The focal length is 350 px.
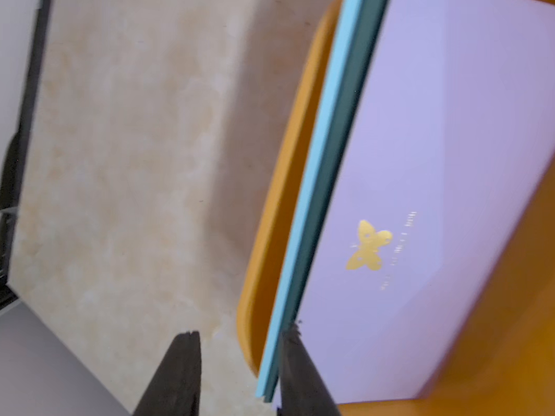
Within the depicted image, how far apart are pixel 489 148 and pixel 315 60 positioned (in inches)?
3.36

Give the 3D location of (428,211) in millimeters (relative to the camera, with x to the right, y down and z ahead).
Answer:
(68, 0, 174)

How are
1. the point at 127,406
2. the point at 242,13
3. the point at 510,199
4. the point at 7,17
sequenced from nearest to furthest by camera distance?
the point at 510,199
the point at 242,13
the point at 7,17
the point at 127,406

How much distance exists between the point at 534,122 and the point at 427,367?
146mm

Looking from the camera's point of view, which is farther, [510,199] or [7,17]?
[7,17]

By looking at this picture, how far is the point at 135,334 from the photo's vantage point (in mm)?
369

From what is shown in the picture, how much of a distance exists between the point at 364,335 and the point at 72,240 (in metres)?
0.305

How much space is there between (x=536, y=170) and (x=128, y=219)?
295mm

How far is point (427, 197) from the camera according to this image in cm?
17.0

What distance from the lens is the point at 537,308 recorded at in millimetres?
225

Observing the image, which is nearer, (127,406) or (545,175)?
(545,175)

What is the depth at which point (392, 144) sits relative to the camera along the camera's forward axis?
0.153 metres

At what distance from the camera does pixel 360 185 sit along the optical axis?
0.161 metres

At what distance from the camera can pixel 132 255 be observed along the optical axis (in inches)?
13.04

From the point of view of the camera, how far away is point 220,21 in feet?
0.734

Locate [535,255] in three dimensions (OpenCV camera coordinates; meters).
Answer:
(0.138, 0.022, 0.217)

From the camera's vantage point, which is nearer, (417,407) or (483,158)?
(483,158)

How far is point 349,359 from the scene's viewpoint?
21.3 centimetres

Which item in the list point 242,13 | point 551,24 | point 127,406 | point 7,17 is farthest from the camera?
point 127,406

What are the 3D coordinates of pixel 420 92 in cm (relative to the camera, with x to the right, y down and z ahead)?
(5.6, -4.4, 14.5)

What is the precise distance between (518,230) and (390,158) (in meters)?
0.106

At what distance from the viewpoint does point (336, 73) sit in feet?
0.479

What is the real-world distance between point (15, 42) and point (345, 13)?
333 millimetres
